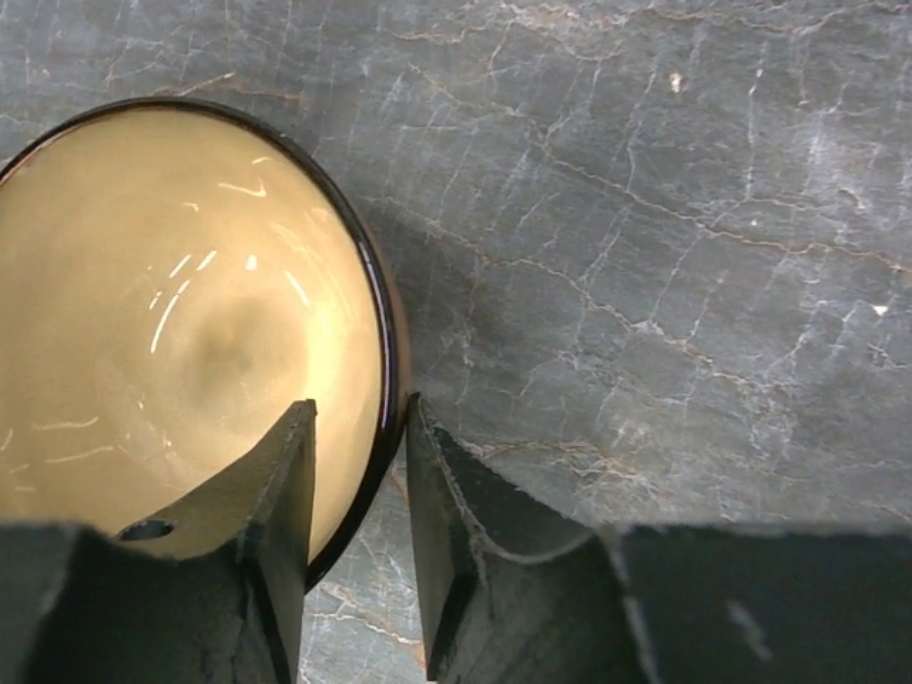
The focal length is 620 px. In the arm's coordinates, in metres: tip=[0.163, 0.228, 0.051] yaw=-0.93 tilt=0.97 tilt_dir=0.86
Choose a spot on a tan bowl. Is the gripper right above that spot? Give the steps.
Tan bowl: pixel (167, 292)
Spot straight below the gripper: (367, 411)
Offset right in the image: about -0.069 m
Offset up in the image: about 0.034 m
Image right, in the arm's axes = (cos(yaw), sin(yaw)) = (cos(-0.93), sin(-0.93)) = (0.598, -0.802)
Image up, in the arm's axes = (-sin(yaw), cos(yaw)) = (0.802, 0.598)
Move = offset right * image right + offset up * image up = -0.069 * (0.598, -0.802) + 0.034 * (0.802, 0.598) = (-0.014, 0.076) m
Target = tip + move = (0.163, 0.228) + (-0.014, 0.076) = (0.149, 0.304) m
Distance to move = sqrt((-0.014)^2 + 0.076^2) = 0.077 m
Lined up (within 0.02 m)? 0.077 >= 0.02, so no
